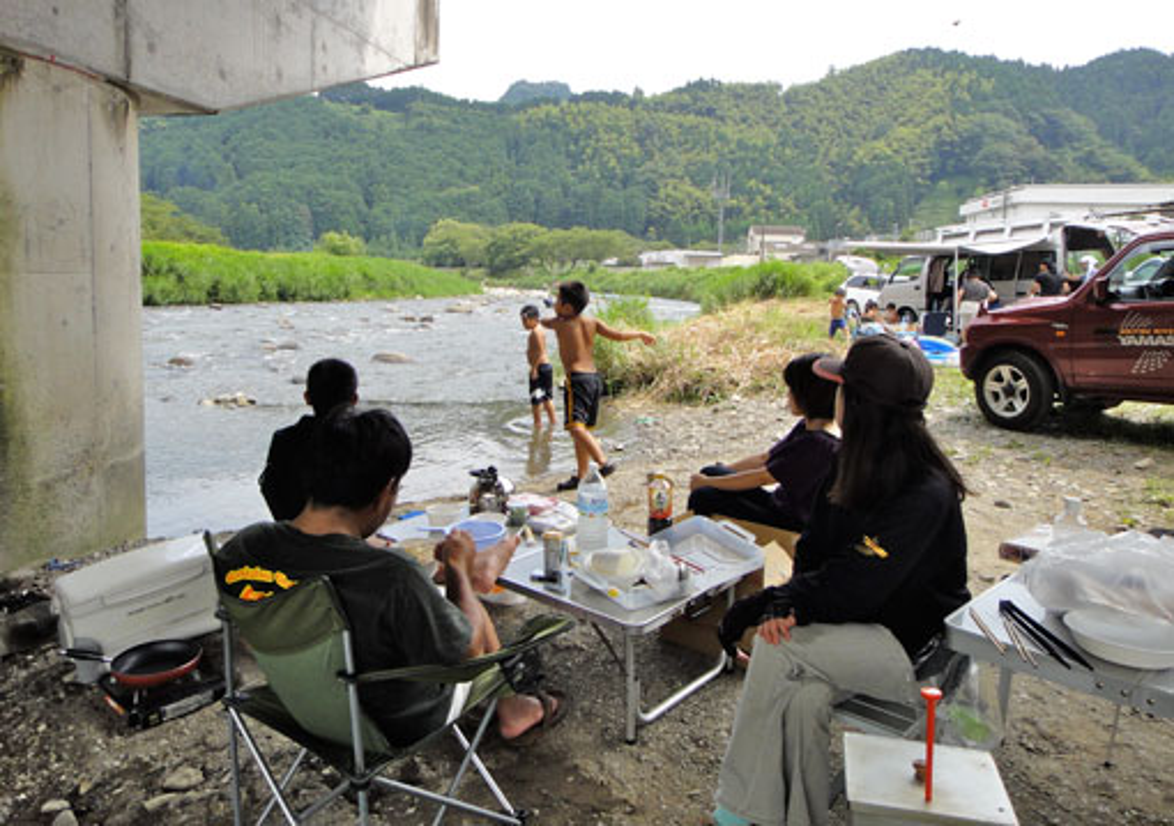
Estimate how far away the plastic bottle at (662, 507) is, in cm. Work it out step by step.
Edges: (657, 472), (658, 533)
Physical size ≈ 26.6 cm
Size in pixels = √((658 − 657)² + (533 − 472)²) = 61 px
Focal length ≈ 800 px
Distance = focal length × physical size / size in pixels = 800 × 26.6 / 61 = 348.9 cm
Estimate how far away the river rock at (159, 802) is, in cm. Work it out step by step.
Edges: (144, 809), (180, 793)
Physical size ≈ 12.2 cm
Size in pixels = √((180 − 144)² + (809 − 793)²) = 39 px
Distance = focal length × physical size / size in pixels = 800 × 12.2 / 39 = 250.3 cm
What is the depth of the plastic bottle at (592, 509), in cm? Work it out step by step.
Edges: (593, 464), (592, 552)
Physical size ≈ 35.0 cm
Size in pixels = √((593 − 592)² + (552 − 464)²) = 88 px
Distance = focal length × physical size / size in pixels = 800 × 35.0 / 88 = 318.2 cm
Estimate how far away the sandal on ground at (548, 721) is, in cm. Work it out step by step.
Edges: (553, 687), (517, 748)
Physical size ≈ 25.1 cm
Size in pixels = √((553 − 517)² + (748 − 687)²) = 71 px
Distance = focal length × physical size / size in pixels = 800 × 25.1 / 71 = 282.8 cm
